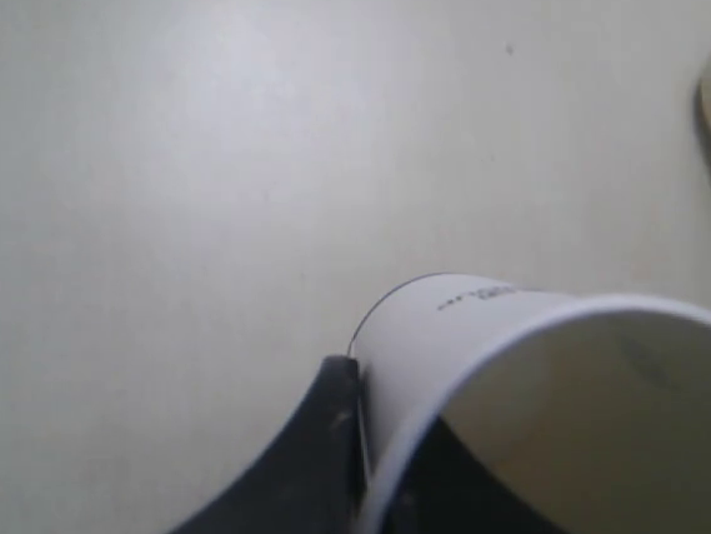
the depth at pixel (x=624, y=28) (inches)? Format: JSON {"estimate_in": 11.1}
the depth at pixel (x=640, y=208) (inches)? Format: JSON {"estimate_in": 9.8}
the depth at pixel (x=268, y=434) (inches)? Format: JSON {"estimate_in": 7.3}
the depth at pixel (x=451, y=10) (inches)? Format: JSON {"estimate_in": 10.2}
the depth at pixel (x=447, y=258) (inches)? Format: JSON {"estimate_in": 8.6}
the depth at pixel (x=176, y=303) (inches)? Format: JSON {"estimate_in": 7.5}
